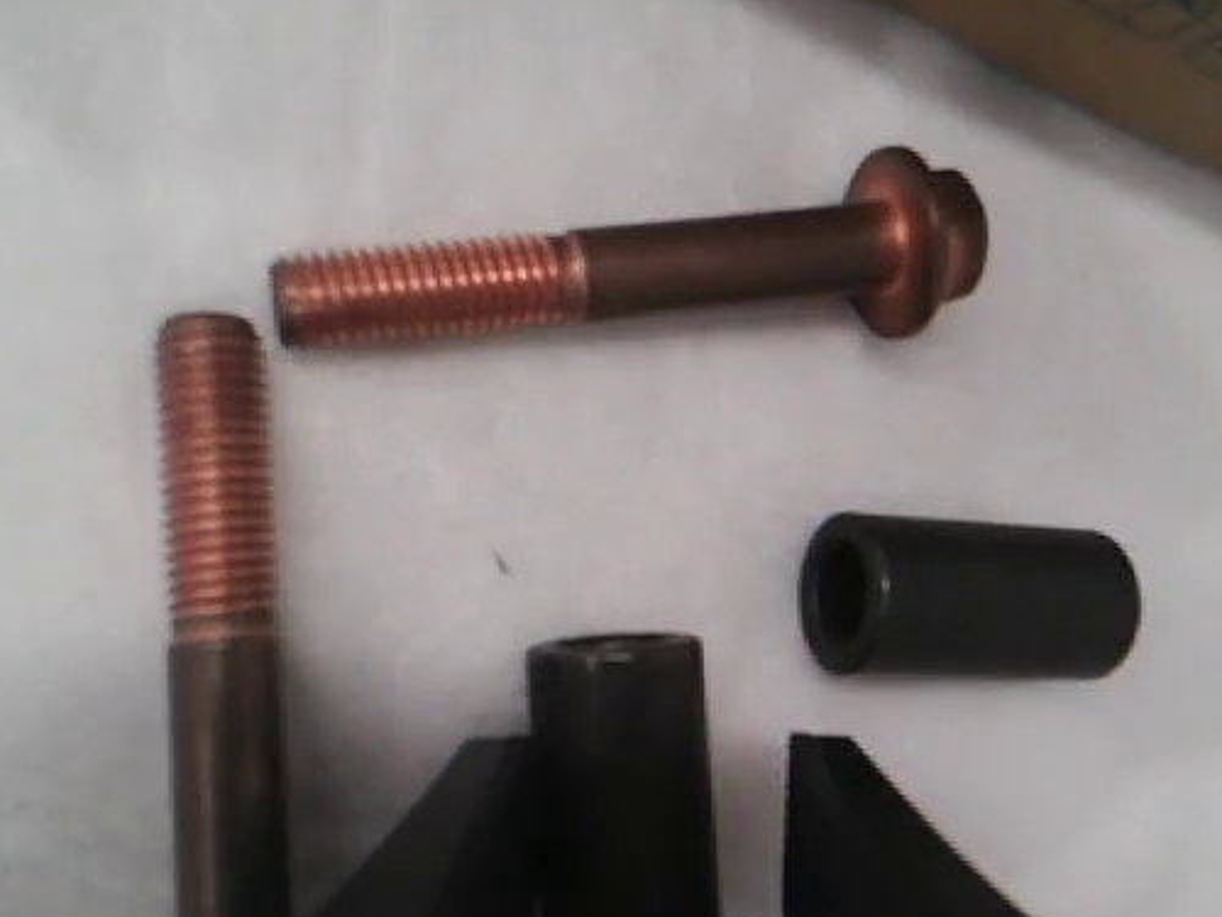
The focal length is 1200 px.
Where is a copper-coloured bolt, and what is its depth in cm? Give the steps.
Position in the image: (903, 248)
Endpoints: (322, 347), (986, 225)
Span in pixels = √((986 − 322)² + (347 − 225)²) = 675 px
Physical span ≈ 7.4 cm
Depth = focal length × physical span / span in pixels = 1200 × 7.4 / 675 = 13.2 cm
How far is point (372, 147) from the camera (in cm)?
12.8
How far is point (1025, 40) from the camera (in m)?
0.15
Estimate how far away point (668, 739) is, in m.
0.11
